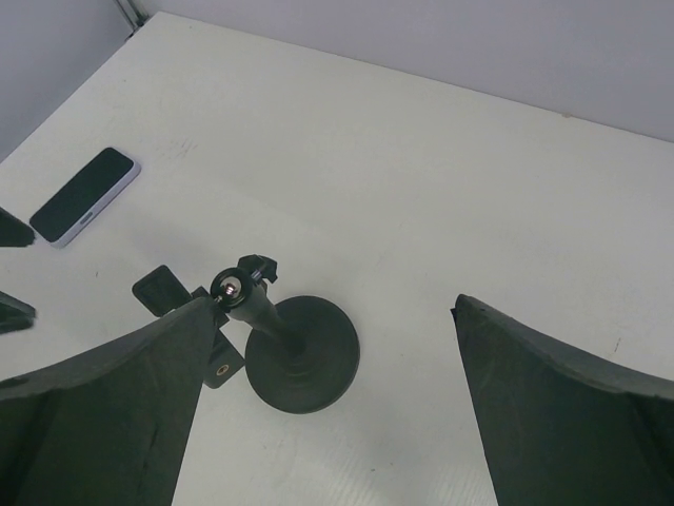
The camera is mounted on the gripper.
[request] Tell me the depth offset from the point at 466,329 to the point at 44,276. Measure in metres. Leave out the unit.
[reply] 0.361
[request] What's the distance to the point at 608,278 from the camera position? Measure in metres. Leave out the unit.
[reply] 0.386
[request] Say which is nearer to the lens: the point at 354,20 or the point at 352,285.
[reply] point at 352,285
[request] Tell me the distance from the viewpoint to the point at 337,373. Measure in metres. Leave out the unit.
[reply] 0.377
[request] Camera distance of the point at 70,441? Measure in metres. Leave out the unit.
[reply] 0.070
